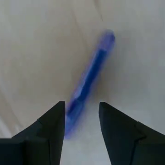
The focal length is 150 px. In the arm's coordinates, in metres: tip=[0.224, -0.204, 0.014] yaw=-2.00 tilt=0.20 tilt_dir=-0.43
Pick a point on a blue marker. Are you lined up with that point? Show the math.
Blue marker: at (86, 82)
Going straight down, the gripper lands at: (83, 105)
Offset right in the image ≈ 0.002 m
Offset up in the image ≈ 0.019 m
Image right, in the arm's axes = (cos(yaw), sin(yaw)) = (cos(-2.00), sin(-2.00)) = (-0.416, -0.909)
Image up, in the arm's axes = (-sin(yaw), cos(yaw)) = (0.909, -0.416)
Move = offset right * image right + offset up * image up = 0.002 * (-0.416, -0.909) + 0.019 * (0.909, -0.416) = (0.016, -0.010) m
Goal = tip + move = (0.224, -0.204) + (0.016, -0.010) = (0.240, -0.214) m
Length of the move = sqrt(0.016^2 + (-0.010)^2) = 0.019 m
Lined up (within 0.02 m)? 0.019 < 0.02, so yes
